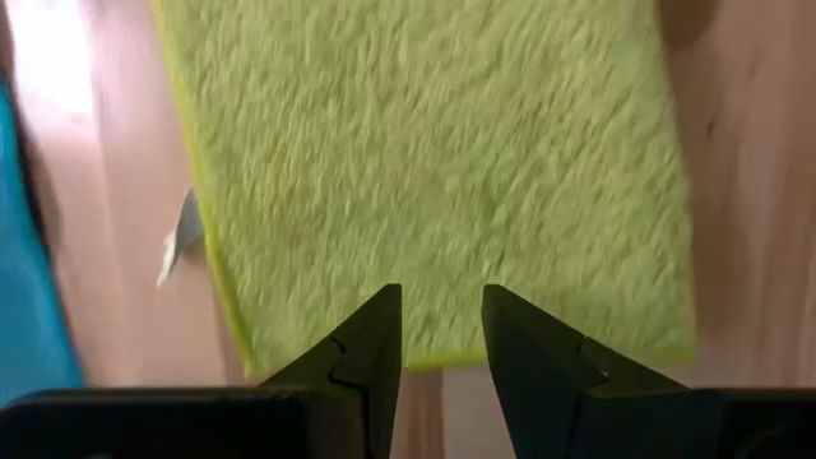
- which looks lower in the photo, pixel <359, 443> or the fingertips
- Pixel <359, 443>
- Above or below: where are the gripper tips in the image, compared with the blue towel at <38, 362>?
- Above
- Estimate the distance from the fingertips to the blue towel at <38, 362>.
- About 18.9 cm
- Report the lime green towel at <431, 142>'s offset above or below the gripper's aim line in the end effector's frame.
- 3.9 cm up
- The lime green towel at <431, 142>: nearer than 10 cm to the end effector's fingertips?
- Yes
